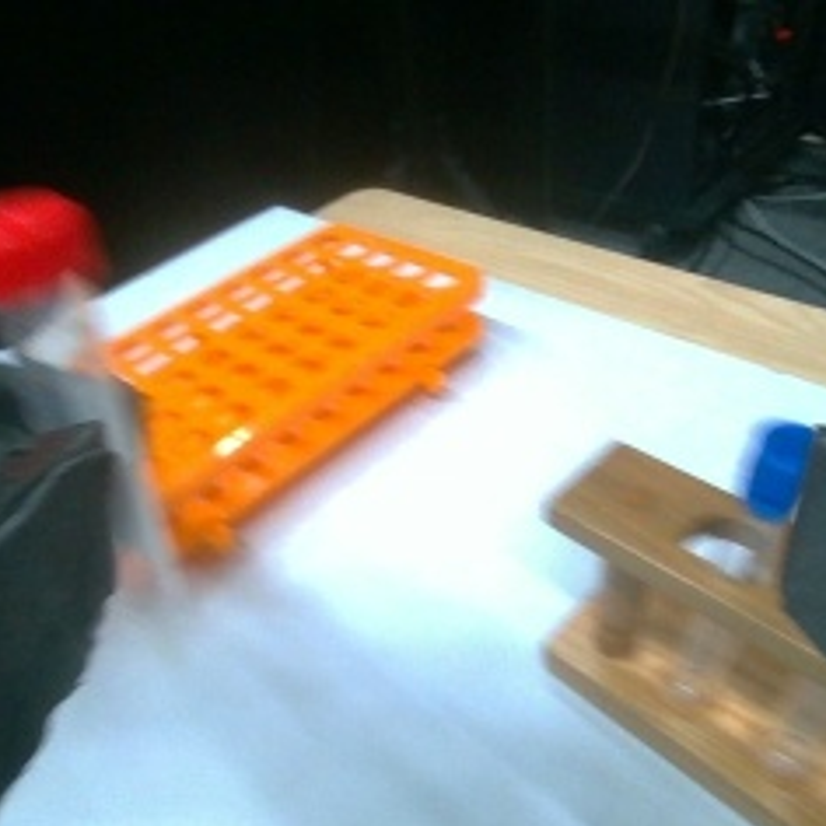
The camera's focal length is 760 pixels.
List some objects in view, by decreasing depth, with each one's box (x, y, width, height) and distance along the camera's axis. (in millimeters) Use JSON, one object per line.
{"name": "orange test tube rack", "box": [108, 224, 375, 336], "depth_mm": 348}
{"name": "blue-capped plastic tube", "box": [668, 420, 148, 284], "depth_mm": 165}

